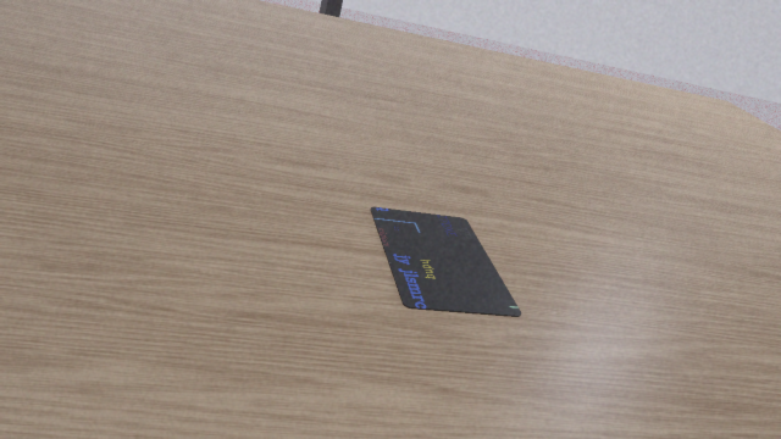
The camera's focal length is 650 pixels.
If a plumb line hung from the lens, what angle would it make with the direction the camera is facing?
around 63°

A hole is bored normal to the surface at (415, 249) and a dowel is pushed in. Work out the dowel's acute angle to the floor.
around 90°

